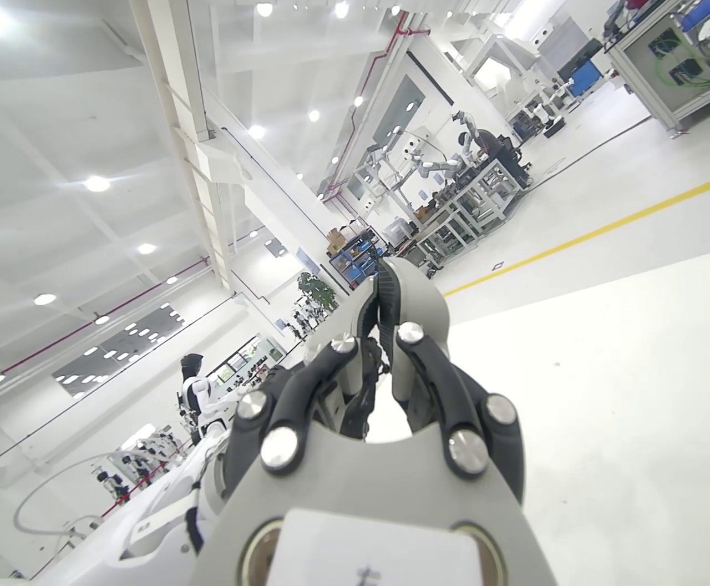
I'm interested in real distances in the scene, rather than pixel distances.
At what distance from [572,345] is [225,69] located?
4.986 m

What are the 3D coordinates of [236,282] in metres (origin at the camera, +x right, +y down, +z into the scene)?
(-4.089, 0.245, 7.207)

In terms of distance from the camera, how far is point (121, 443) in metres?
5.225

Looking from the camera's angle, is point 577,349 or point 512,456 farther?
point 577,349

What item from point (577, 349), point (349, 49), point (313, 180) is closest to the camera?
point (577, 349)

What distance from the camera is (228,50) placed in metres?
3.433

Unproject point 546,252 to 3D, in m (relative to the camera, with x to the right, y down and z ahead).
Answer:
(1.509, -0.197, 2.193)

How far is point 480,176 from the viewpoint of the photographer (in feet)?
12.131

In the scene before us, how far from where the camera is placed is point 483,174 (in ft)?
12.218

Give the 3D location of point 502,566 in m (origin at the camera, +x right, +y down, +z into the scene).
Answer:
(0.025, 0.058, 0.049)

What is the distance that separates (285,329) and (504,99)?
312.91 inches

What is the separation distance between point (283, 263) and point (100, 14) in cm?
526.4

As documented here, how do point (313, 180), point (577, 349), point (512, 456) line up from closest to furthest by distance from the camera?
point (512, 456)
point (577, 349)
point (313, 180)

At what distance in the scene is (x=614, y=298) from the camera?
14.93 inches

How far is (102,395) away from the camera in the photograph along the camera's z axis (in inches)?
214.88

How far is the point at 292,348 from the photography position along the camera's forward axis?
6.805m

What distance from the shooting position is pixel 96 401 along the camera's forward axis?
5385mm

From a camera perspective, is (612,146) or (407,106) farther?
(407,106)

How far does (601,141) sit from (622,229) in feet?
8.299

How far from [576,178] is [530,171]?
1.872m

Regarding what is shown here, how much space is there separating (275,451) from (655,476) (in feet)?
1.070

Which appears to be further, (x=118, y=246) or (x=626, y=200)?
(x=118, y=246)

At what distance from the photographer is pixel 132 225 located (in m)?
5.029
